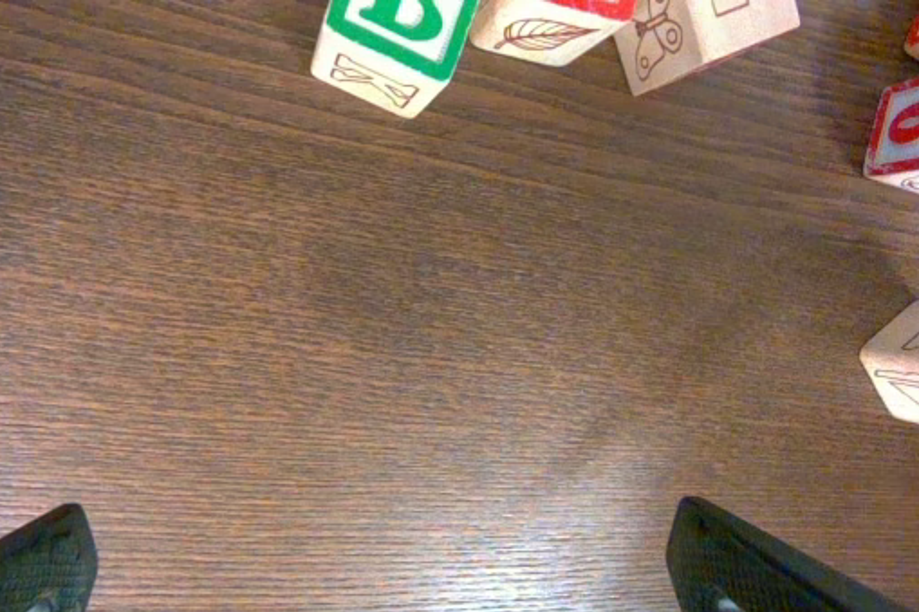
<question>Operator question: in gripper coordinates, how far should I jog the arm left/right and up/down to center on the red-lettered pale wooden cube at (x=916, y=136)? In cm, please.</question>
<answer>Go 15.9 cm right and 4.7 cm up.</answer>
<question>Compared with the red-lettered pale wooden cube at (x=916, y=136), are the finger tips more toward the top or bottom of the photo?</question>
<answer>The finger tips are nearer the bottom of the photo than the red-lettered pale wooden cube at (x=916, y=136).</answer>
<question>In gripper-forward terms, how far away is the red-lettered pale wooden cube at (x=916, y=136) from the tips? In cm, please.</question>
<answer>11.1 cm ahead.</answer>
